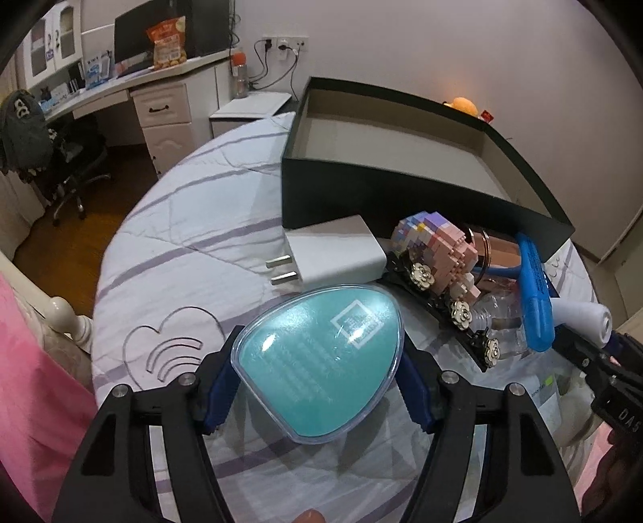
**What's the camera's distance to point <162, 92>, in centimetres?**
That's 65.8 cm.

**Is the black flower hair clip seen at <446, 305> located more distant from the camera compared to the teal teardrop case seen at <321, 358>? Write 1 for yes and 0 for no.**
1

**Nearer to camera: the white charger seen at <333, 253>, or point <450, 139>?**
the white charger seen at <333, 253>

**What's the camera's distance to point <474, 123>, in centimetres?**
27.4 cm.

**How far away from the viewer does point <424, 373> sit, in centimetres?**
I'd say 7.6 cm.

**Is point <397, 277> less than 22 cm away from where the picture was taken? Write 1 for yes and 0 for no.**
1

